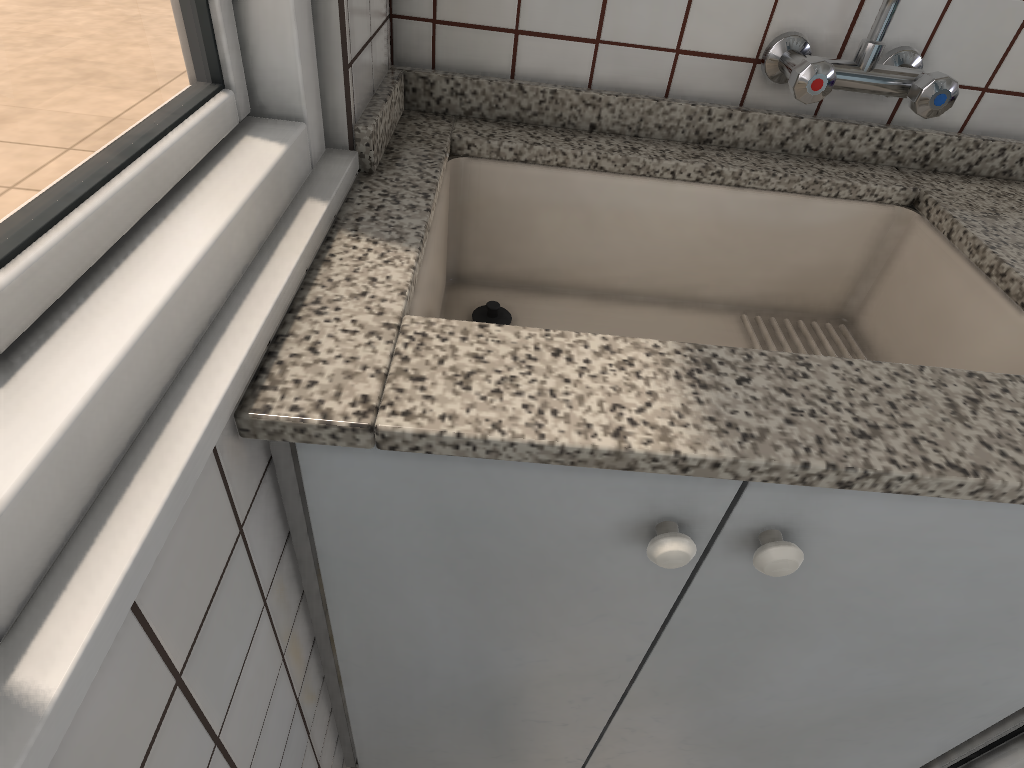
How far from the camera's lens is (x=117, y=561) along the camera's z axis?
278 millimetres

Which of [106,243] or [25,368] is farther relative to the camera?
[106,243]

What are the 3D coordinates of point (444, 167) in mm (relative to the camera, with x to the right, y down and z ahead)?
(-82, -262, 733)

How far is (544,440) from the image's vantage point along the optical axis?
0.398 meters

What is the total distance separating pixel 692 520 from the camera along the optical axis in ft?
1.568

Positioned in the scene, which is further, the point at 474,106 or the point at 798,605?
the point at 474,106

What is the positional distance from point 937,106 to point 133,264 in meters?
0.855

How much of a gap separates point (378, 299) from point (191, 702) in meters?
0.304

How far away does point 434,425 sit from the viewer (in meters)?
0.397

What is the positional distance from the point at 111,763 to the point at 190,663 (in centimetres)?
7.7

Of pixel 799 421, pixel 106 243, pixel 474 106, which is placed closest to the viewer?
pixel 106 243

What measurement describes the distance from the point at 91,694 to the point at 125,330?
0.585 ft

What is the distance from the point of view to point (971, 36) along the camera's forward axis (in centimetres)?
77.2

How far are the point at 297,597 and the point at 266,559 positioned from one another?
12.3 centimetres

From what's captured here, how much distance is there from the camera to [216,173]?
478 millimetres

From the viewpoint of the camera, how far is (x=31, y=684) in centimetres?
23.7

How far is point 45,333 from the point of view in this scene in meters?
0.320

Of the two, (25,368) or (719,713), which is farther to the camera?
(719,713)

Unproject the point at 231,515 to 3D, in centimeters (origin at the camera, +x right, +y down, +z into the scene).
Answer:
(-18.6, 8.7, 40.3)

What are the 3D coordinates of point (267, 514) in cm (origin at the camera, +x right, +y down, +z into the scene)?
(-19.2, 10.2, 47.6)

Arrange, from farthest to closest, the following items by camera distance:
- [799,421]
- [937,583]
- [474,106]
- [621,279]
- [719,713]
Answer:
[621,279] > [474,106] > [719,713] > [937,583] > [799,421]

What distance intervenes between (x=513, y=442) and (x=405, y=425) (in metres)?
0.071

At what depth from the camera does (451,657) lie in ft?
2.129
